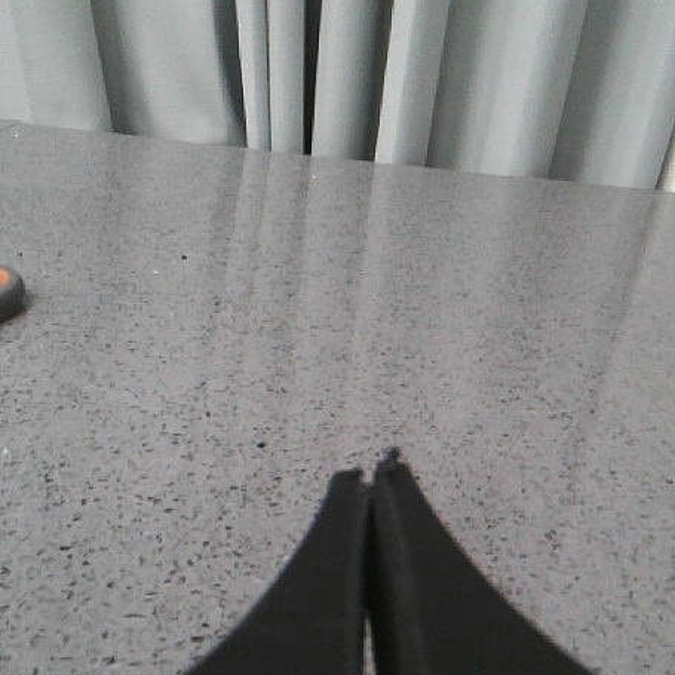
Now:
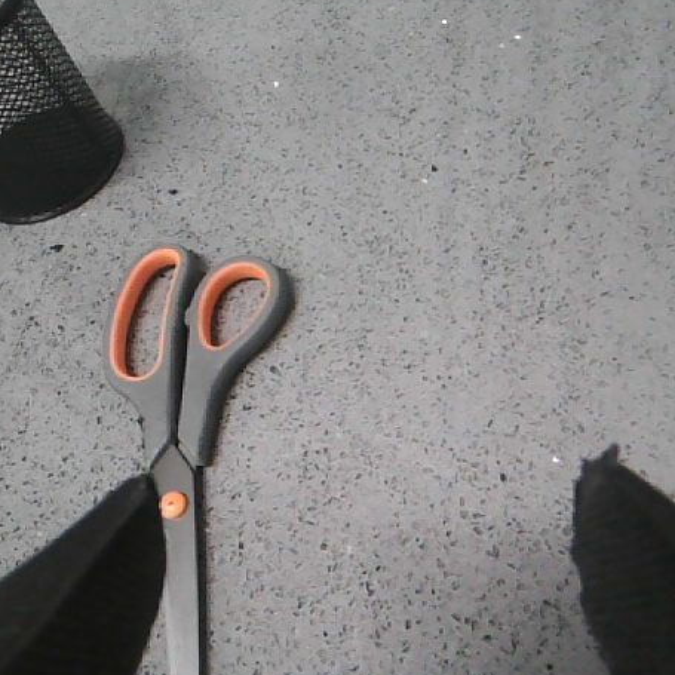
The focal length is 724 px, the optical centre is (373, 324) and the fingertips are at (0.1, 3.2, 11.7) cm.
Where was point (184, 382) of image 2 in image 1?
out of view
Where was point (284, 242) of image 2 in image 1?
[29, 276]
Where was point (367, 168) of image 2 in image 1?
[124, 250]
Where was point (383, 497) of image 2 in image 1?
[82, 421]
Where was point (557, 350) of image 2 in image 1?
[271, 351]
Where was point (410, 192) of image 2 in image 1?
[159, 265]
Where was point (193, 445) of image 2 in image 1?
out of view
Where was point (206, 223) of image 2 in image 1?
out of view
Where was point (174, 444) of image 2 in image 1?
out of view
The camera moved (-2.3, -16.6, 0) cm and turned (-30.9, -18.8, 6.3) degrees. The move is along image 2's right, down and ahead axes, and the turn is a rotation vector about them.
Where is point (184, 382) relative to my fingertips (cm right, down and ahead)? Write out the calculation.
Match in image 1: out of view, so can't triangulate
Depth by eye ≈ 29.5 cm
Right of the camera = (x − centre x) × depth / focal length = (184 − 373) × 29.5 / 724 = -7.7 cm
Down from the camera = (y − centre y) × depth / focal length = (382 − 324) × 29.5 / 724 = 2.4 cm
Offset = (right, down, depth) − fingertips = (-7.7, 2.4, 29.5) − (0.1, 3.2, 11.7) = (-7.8, -0.8, 17.8) cm
Between the fingers? no
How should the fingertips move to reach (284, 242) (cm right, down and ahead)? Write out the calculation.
Match in image 1: (29, 276)
Lens distortion: small
With the camera's turn undone = (29, 276) rotated by (30.9, 18.8, -6.3) degrees = (231, -117)
Parallax in y = -117 − 242 = -359 px
Pixels from centre = -117 − 324 = -441 px
Depth = (focal length × move down − pixels from centre × move ahead) / parallax = (724 × (-16.6) − (-441) × 0) / (-359) = (-12018.4 − 0) / (-359) = -12018.4 / (-359) = 33.5 cm
Right of the camera = (x − centre x) × depth / focal length = (284 − 373) × 33.5 / 724 = -4.1 cm
Down from the camera = (y − centre y) × depth / focal length = (242 − 324) × 33.5 / 724 = -3.8 cm
Offset = (right, down, depth) − fingertips = (-4.1, -3.8, 33.5) − (0.1, 3.2, 11.7) = (-4.2, -7.0, 21.8) cm
Between the fingers? no
